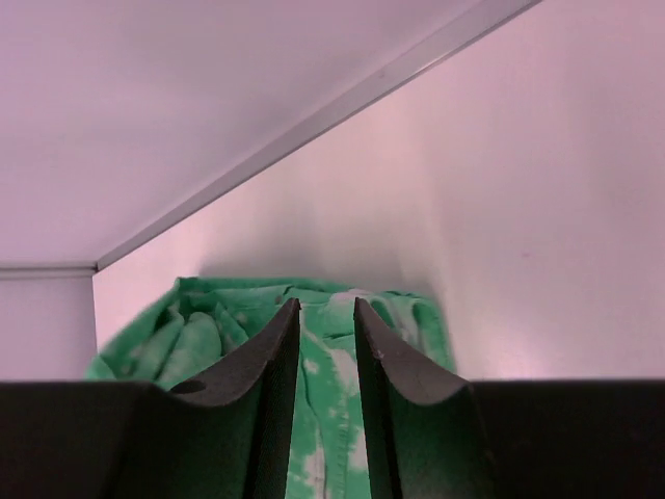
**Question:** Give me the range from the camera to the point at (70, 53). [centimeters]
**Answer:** Its depth is about 27.5 centimeters.

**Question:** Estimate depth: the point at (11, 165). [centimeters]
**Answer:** 41.1 centimeters.

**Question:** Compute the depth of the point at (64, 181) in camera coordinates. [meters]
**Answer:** 0.466 meters, roughly.

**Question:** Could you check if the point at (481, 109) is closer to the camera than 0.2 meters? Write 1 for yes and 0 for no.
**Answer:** 0

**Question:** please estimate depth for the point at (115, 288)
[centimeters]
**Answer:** Maybe 72.6 centimeters.

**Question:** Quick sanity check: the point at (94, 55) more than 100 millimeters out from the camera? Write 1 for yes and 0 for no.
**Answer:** 1

